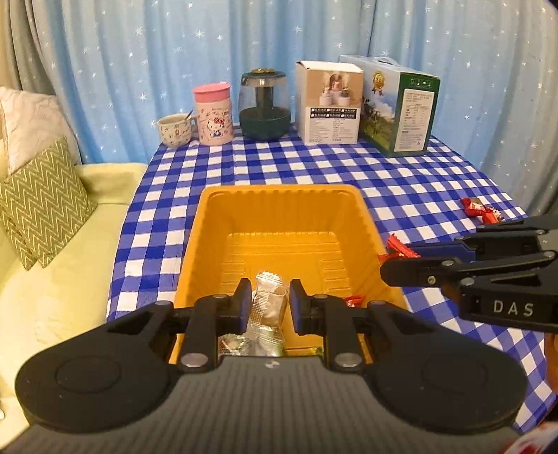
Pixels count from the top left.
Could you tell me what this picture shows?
A black robotic gripper is in front of an orange-yellow bin holding a few small packets, on a table with a blue and white checked cloth, while another gripper reaches in from the right holding a small red item.

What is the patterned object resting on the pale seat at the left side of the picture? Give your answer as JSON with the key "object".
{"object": "cushion"}

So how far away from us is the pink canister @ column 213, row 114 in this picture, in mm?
~547 mm

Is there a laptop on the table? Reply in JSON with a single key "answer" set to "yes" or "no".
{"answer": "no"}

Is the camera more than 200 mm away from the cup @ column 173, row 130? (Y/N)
Y

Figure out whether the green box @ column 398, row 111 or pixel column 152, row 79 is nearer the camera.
the green box @ column 398, row 111

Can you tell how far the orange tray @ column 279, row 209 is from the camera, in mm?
~358 mm

